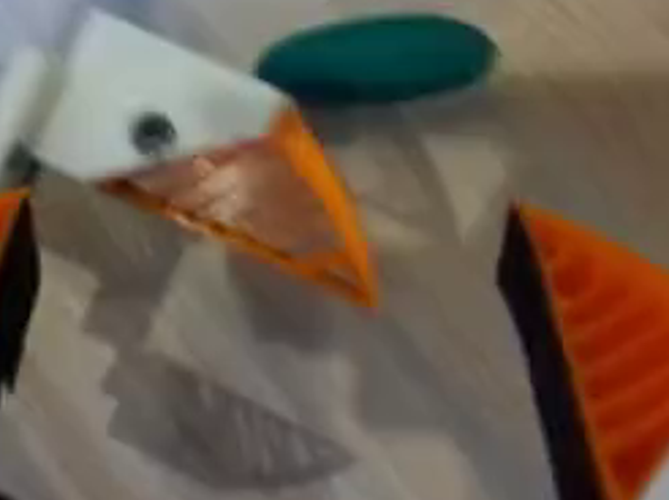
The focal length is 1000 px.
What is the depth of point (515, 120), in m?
0.383
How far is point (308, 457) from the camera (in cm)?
41.4
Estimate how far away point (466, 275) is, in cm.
39.2
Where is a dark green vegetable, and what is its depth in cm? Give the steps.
Location: (390, 55)
Opposite edges: (372, 17), (380, 101)
Apparent span = √((380 − 372)² + (101 − 17)²) = 84 px
Real span ≈ 3.1 cm
Depth = focal length × real span / apparent span = 1000 × 3.1 / 84 = 36.9 cm
